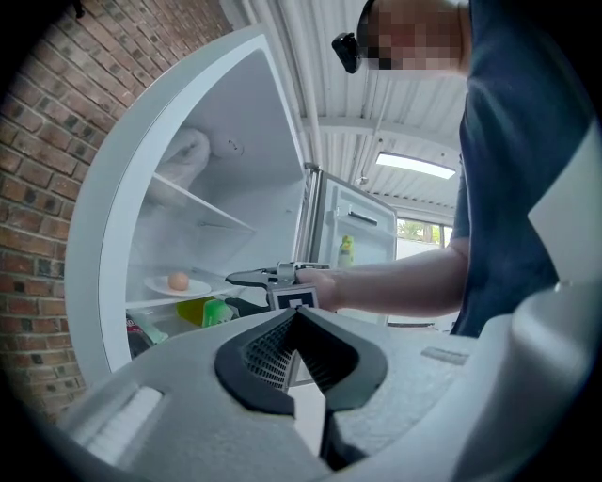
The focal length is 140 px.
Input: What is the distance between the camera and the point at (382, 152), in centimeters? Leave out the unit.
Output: 148.1
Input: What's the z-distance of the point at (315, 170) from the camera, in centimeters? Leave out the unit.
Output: 51.1
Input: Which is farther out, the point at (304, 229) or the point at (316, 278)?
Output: point at (304, 229)
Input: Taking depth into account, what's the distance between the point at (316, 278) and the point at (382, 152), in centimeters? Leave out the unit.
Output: 200.1
